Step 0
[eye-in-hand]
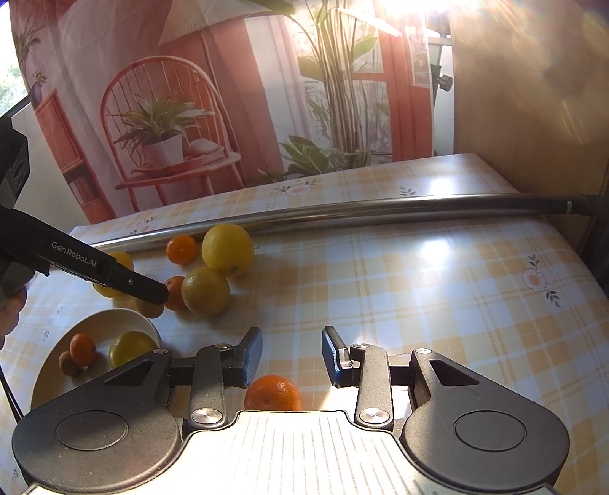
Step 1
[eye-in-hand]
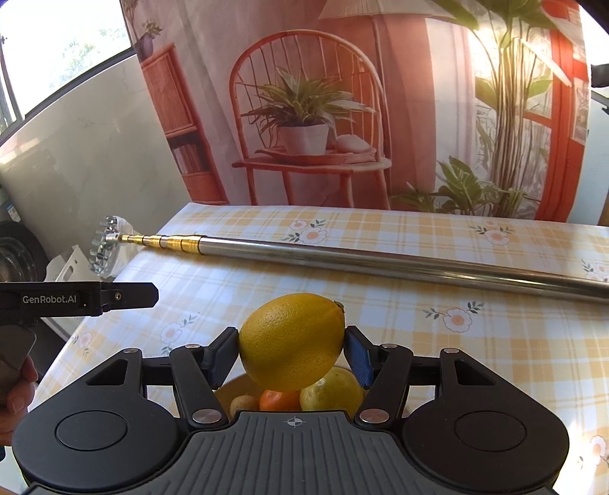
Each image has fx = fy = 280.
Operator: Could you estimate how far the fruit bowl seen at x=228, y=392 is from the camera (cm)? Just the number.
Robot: 22.1
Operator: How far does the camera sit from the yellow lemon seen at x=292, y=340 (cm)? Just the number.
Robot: 11.3
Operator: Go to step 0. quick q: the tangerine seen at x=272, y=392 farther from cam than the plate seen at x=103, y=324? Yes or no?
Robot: no
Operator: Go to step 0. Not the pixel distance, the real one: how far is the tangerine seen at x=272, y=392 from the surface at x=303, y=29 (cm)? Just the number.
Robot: 65.4
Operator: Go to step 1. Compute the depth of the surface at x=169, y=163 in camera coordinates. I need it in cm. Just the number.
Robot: 109.9
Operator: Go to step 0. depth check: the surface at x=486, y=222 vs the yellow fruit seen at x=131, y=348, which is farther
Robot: surface at x=486, y=222
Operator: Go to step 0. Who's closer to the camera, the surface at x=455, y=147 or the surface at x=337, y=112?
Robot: surface at x=455, y=147
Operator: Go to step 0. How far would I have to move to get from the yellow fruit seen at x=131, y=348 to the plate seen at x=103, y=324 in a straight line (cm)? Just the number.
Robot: 10.1
